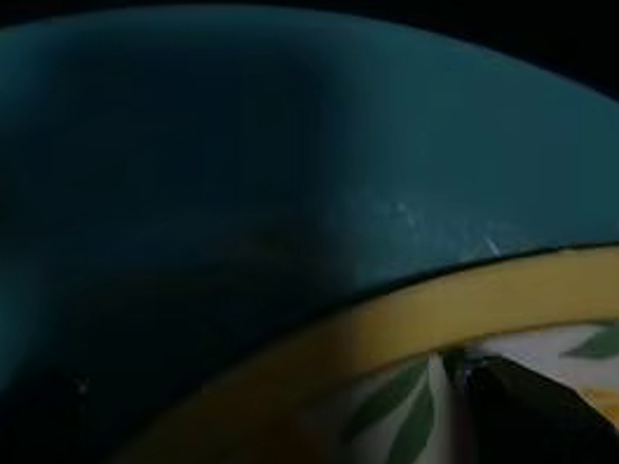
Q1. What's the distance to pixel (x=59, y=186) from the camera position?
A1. Around 11.0 cm.

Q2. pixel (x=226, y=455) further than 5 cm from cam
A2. yes

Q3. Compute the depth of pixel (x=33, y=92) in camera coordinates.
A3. Roughly 11.2 cm from the viewpoint.

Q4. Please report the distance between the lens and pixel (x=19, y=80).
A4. That's 11.3 cm.

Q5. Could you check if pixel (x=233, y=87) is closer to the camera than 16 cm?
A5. yes

